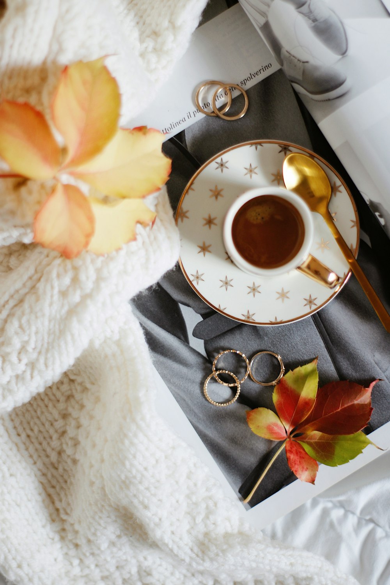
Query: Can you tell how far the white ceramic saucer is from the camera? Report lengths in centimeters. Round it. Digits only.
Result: 38
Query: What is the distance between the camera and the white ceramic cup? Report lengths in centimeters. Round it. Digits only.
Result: 36
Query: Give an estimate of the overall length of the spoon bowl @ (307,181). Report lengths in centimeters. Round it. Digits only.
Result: 4
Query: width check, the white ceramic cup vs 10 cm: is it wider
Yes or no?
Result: No
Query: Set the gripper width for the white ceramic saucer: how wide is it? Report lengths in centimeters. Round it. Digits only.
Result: 12
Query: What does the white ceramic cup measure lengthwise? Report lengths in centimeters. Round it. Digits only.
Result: 8
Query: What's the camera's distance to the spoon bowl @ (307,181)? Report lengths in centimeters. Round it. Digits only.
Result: 37
